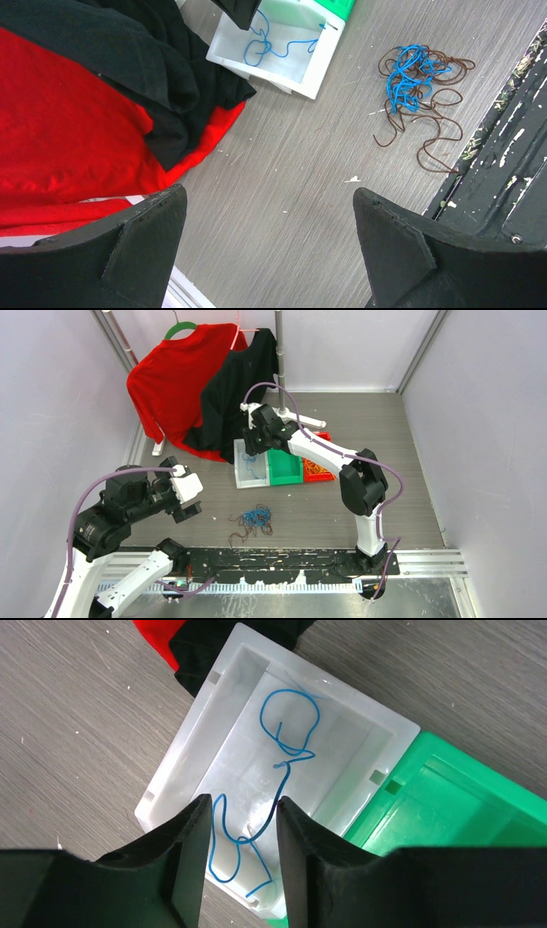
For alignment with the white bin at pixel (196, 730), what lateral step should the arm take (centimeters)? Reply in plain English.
Taken left-right from the claw, the white bin at pixel (196, 730) is located 2.9 cm to the left.

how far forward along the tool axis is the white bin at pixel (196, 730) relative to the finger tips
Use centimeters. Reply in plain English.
For the fingertips to be even with the white bin at pixel (196, 730), the arm must advance 5.5 cm.

